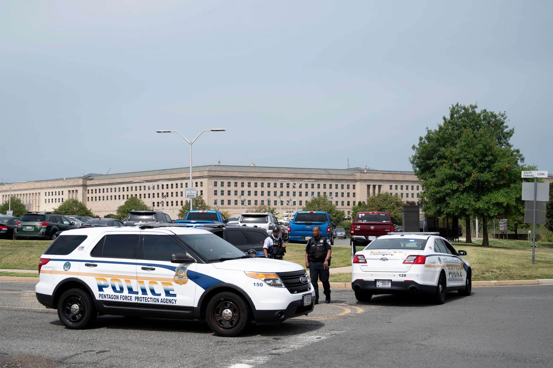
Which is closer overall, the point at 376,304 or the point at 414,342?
the point at 414,342

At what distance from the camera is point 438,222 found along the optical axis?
49406 mm

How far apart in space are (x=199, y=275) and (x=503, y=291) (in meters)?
9.97

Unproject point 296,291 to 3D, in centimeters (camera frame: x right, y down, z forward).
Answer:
(32, 171, 894)

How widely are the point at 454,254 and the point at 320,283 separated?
4.66 metres

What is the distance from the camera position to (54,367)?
6.85 meters

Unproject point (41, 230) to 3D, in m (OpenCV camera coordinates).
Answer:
(-12.67, 2.54, 30.44)

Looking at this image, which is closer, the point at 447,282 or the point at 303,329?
the point at 303,329

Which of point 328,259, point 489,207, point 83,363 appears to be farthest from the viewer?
point 489,207

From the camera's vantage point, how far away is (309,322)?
33.2ft

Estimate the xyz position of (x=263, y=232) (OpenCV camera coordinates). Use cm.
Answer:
(-41, 157, 1809)

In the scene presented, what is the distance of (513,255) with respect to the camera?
93.5 feet

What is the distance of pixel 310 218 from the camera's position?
3150 centimetres

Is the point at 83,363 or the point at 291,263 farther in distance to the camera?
the point at 291,263

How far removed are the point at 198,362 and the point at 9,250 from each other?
2225 centimetres

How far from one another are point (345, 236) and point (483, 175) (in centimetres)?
3478

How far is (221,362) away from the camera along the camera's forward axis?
7.00 meters

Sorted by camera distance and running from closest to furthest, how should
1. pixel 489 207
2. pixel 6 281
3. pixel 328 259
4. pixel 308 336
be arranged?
pixel 308 336, pixel 328 259, pixel 6 281, pixel 489 207

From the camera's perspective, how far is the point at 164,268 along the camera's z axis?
29.8 ft

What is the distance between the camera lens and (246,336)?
8758mm

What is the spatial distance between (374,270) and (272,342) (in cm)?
478

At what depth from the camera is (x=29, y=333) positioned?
9.10m

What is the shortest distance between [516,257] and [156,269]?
2189cm
